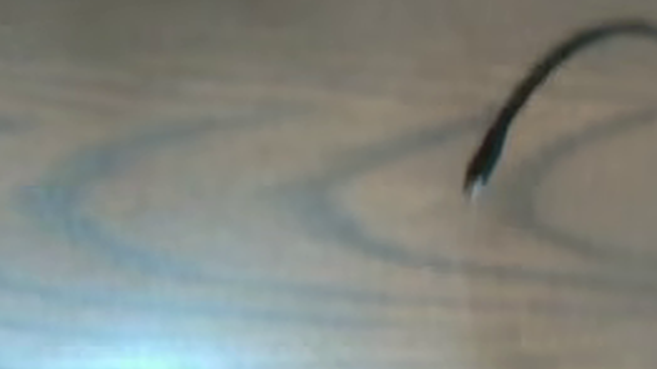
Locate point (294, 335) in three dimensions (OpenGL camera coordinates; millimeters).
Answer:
(-16, -65, -359)

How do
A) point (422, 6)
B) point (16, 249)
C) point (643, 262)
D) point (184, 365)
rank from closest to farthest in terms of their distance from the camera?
point (16, 249), point (184, 365), point (422, 6), point (643, 262)

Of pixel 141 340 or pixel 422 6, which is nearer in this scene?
pixel 141 340

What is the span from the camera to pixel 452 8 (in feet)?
1.241

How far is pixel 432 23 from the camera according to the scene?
14.79 inches

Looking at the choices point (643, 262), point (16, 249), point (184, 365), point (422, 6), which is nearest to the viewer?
point (16, 249)

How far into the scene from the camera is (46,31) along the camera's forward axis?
0.327m

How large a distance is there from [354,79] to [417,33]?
3.6 cm

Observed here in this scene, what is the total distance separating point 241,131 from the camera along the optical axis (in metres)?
0.351

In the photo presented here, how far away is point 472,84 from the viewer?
381mm

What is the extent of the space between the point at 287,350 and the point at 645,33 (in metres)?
0.224

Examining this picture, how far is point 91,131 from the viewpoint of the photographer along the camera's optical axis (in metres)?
0.333

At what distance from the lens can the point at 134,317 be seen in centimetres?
33.9

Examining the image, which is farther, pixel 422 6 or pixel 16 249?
pixel 422 6

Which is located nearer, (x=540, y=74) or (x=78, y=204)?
(x=78, y=204)

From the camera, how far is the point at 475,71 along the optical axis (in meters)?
0.382

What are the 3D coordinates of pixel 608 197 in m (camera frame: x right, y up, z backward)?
(0.127, -0.005, -0.401)

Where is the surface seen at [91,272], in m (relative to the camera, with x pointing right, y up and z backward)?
(-0.100, -0.037, -0.334)

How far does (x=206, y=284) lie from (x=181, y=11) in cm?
11.8

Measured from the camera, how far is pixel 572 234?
39.6cm

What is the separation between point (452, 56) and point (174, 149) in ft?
0.436

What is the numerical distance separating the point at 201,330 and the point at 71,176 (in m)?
0.086

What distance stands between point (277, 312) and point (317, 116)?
0.087m
